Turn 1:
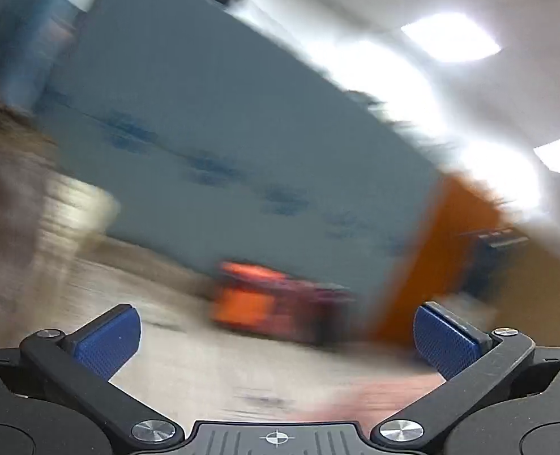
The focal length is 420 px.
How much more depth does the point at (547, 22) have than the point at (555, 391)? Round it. Approx. 2.18m.
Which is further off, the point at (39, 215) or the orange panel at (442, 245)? The orange panel at (442, 245).
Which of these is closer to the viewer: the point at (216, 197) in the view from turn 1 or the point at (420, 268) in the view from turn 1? The point at (216, 197) in the view from turn 1.
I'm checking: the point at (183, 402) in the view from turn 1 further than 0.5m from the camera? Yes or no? No.
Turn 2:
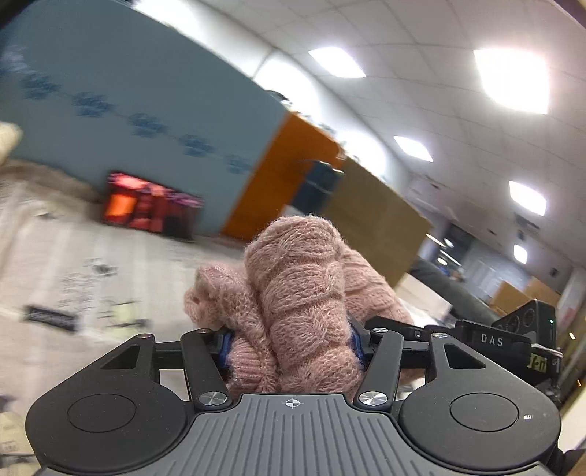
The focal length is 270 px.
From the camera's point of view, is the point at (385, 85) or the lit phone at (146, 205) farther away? The point at (385, 85).
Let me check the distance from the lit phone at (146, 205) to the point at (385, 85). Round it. Approx. 3.54m.
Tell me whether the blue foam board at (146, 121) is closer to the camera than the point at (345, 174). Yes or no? Yes.
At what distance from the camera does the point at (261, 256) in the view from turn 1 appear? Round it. Approx. 0.43m.
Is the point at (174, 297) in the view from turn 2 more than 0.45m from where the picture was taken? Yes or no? No.
